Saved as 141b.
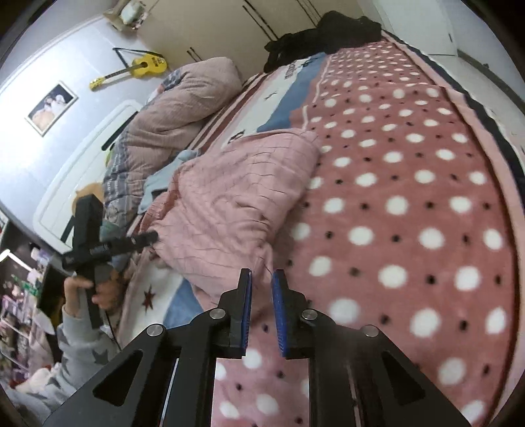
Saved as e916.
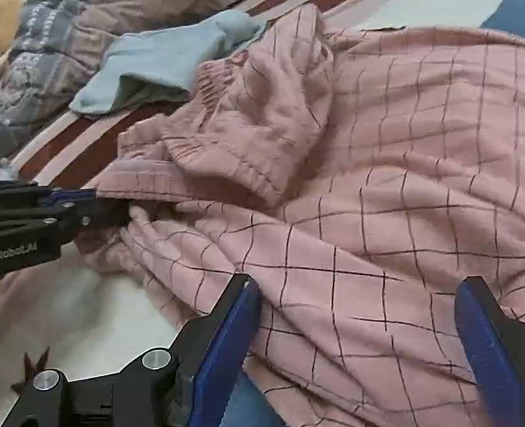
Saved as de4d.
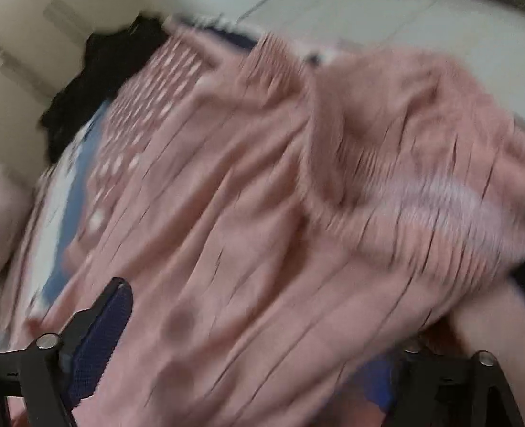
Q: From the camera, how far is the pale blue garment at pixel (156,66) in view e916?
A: ~391 mm
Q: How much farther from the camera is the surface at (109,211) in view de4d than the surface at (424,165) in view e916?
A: 140 mm
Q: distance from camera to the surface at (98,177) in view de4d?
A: ~389 mm
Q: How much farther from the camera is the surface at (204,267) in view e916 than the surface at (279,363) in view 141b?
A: 38 mm
